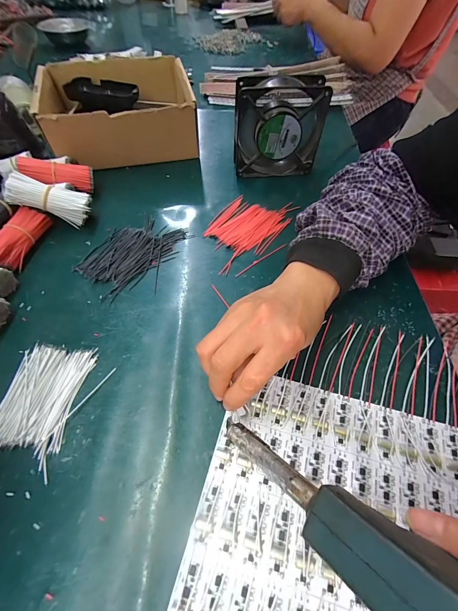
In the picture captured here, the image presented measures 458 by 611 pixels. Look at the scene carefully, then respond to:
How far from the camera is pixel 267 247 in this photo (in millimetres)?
365

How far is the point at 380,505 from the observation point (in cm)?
21.3

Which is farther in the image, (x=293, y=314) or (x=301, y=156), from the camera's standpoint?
(x=301, y=156)

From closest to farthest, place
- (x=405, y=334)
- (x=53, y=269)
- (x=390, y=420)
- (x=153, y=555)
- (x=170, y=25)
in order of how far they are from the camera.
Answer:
(x=153, y=555)
(x=390, y=420)
(x=405, y=334)
(x=53, y=269)
(x=170, y=25)

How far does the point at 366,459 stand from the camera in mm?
231

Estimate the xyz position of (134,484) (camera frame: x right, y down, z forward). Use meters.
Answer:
(-0.073, 0.139, 0.221)

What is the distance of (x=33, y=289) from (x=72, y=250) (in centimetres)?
6.9

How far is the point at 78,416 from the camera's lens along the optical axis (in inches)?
9.73

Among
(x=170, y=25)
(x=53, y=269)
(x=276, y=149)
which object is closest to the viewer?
(x=53, y=269)

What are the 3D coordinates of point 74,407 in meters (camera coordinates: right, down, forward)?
(-0.136, 0.090, 0.249)

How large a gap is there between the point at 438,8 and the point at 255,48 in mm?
450

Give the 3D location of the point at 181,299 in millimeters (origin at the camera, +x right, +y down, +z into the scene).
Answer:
(-54, -7, 319)

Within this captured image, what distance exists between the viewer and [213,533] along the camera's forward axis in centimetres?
20.2

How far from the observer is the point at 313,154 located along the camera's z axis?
42.7 centimetres

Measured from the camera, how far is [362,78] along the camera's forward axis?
837 millimetres

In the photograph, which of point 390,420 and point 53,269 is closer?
point 390,420

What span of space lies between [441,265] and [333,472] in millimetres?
609

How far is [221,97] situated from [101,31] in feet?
3.645

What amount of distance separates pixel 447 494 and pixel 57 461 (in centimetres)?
30.6

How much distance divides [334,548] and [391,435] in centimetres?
14.9

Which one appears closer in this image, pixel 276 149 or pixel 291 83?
pixel 291 83

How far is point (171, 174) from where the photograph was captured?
45.3 centimetres

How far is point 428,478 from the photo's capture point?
8.83 inches
